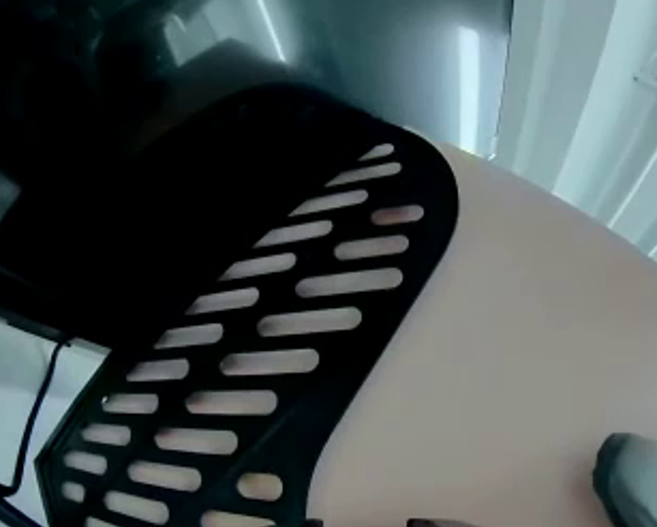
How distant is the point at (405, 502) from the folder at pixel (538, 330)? 83 millimeters
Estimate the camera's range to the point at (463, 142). 288 millimeters
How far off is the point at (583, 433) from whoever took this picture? 81 millimeters
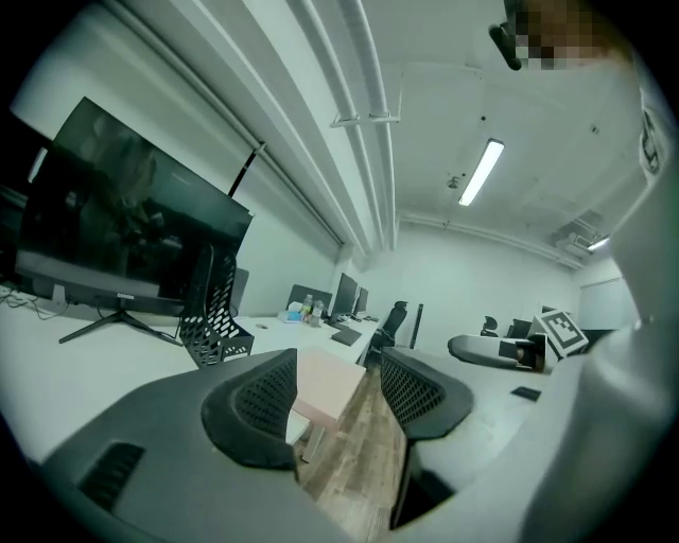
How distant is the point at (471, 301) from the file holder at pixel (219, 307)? 3531 millimeters
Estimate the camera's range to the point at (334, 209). 1566 millimeters
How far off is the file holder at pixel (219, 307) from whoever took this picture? 405 millimeters
